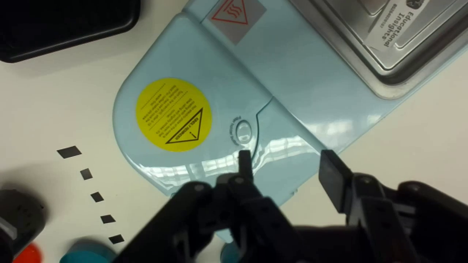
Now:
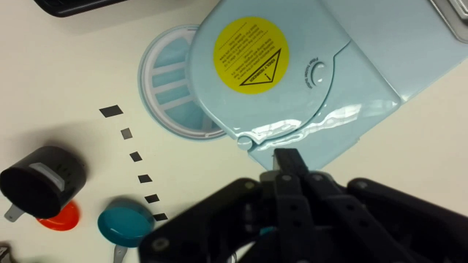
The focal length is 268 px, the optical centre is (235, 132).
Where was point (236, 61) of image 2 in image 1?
[160, 120]
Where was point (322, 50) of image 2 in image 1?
[243, 108]
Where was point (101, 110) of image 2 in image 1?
[58, 151]
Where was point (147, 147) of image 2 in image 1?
[108, 187]
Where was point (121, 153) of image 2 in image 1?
[81, 193]
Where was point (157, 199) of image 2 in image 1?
[121, 240]
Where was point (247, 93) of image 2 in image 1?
[174, 150]
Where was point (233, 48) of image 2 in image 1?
[155, 108]
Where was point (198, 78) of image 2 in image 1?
[124, 136]
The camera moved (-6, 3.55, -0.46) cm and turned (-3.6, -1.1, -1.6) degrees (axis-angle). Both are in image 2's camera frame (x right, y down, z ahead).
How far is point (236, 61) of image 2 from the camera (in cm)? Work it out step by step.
In image 1: (160, 120)
Lens distortion: small
Without the rotation = (160, 120) rotated by (3.6, 1.1, 1.6) degrees = (166, 101)
Disparity in x = 166 - 236 = -70 px
Pixels from centre = 166 - 235 = -69 px
Depth = (focal length * move right - pixels from centre * move ahead) / disparity = (268 * (-6) - (-69) * (-0.46)) / (-70) = (-1608 - 31.74) / (-70) = -1639.74 / (-70) = 23.4 cm
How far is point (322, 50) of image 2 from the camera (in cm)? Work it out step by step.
In image 1: (243, 108)
Lens distortion: small
Without the rotation = (243, 108) rotated by (3.6, 1.1, 1.6) degrees = (249, 91)
Disparity in x = 249 - 322 = -73 px
Pixels from centre = 249 - 235 = 14 px
Depth = (focal length * move right - pixels from centre * move ahead) / disparity = (268 * (-6) - 14 * (-0.46)) / (-73) = (-1608 - (-6.44)) / (-73) = -1601.56 / (-73) = 21.9 cm
